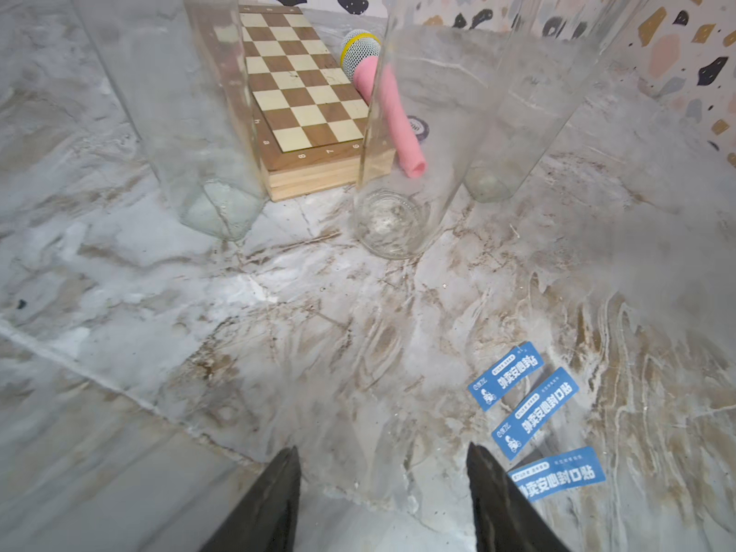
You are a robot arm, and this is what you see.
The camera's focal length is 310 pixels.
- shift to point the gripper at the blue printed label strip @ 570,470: right: 12 cm, down: 10 cm
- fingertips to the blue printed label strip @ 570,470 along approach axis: 7 cm
